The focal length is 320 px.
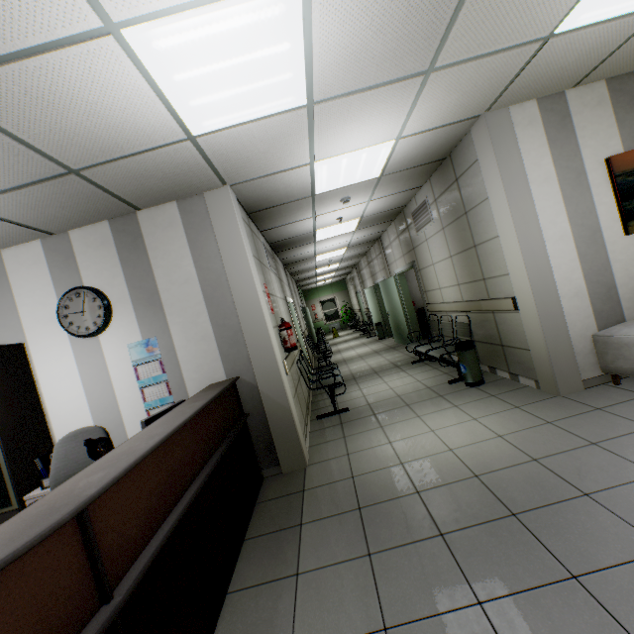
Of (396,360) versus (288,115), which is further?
(396,360)

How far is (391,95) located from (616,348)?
3413 millimetres

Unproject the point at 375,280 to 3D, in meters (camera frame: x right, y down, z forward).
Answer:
(2.15, -1.32, 11.56)

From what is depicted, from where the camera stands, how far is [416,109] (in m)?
3.07

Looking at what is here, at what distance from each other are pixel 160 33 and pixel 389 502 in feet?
11.3

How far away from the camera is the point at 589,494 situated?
211 centimetres

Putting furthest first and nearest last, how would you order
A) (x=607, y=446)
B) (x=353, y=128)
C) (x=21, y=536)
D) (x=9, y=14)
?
(x=353, y=128)
(x=607, y=446)
(x=9, y=14)
(x=21, y=536)

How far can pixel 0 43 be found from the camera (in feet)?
4.93

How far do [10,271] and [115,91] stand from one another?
2922 mm

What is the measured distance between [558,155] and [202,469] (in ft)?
15.7

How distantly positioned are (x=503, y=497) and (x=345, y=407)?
3.12m

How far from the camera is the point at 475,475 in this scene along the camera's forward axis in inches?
104

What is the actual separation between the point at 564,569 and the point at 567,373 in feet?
8.30

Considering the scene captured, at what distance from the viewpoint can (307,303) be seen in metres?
21.6

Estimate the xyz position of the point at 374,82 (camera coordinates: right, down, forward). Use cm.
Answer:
(46, -186, 252)

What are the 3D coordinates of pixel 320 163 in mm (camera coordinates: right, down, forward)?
(40, -1762, 3648)

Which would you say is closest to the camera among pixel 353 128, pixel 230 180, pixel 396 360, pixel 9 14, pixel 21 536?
pixel 21 536

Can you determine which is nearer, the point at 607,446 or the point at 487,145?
the point at 607,446

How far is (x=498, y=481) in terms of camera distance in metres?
2.47

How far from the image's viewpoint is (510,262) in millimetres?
3764

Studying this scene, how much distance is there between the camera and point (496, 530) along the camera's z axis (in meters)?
2.03

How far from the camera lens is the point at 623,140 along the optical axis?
3.57m

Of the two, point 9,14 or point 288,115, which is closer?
point 9,14
